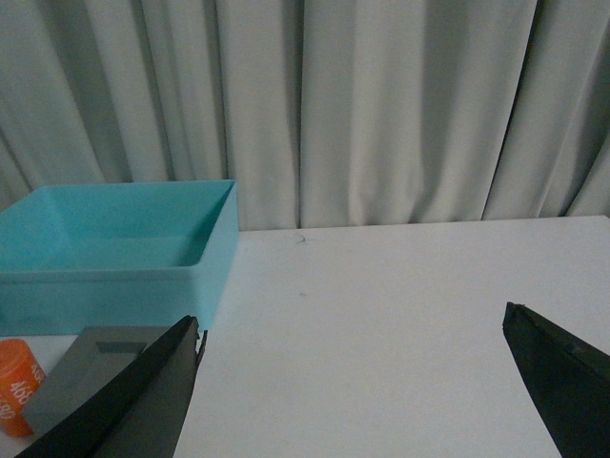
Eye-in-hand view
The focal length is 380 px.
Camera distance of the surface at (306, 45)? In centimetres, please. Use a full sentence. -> The camera is separated from the surface at (306, 45) by 50.0 cm.
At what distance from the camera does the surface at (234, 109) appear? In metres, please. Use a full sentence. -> In this image, the depth of the surface at (234, 109) is roughly 0.542 m.
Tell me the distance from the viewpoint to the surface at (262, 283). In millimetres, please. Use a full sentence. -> The surface at (262, 283) is at a depth of 541 mm.
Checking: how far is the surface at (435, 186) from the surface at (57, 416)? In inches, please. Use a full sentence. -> distance from the surface at (435, 186) to the surface at (57, 416) is roughly 22.7 in
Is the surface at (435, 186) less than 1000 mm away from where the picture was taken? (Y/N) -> Y
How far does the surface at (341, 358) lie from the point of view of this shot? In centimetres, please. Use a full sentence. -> The distance between the lens and the surface at (341, 358) is 42.4 cm.
